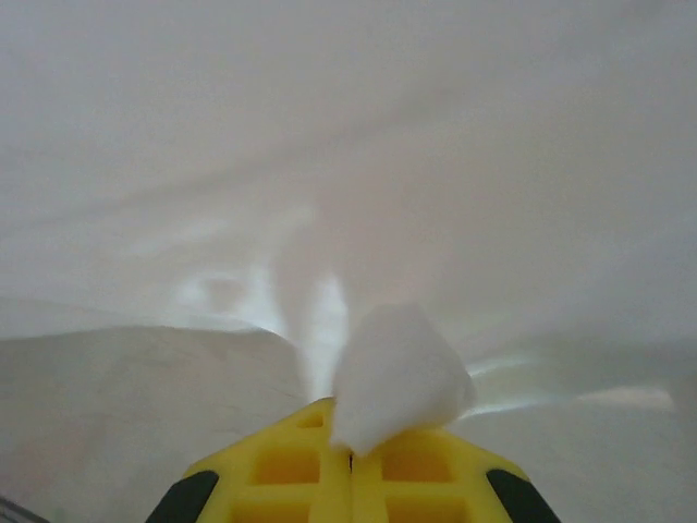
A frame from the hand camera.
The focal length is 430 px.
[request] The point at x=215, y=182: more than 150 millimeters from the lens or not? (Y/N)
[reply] Y.
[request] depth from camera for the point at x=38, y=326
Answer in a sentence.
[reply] Its depth is about 347 millimeters.
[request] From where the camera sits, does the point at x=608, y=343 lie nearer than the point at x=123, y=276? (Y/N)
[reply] Y.
